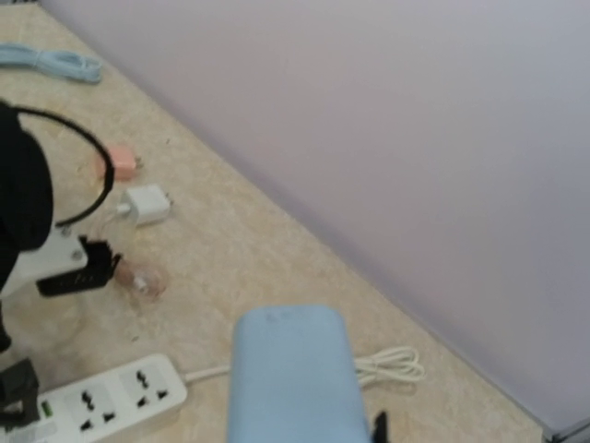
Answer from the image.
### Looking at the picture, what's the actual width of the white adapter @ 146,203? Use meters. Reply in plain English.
For the white adapter @ 146,203, the width is 0.043 m.

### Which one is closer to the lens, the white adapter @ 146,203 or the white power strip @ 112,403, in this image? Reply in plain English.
Comparing the white adapter @ 146,203 with the white power strip @ 112,403, the nearer to the camera is the white power strip.

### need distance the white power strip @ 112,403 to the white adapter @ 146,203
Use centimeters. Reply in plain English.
The distance separating the white power strip @ 112,403 and the white adapter @ 146,203 is roughly 23.8 cm.

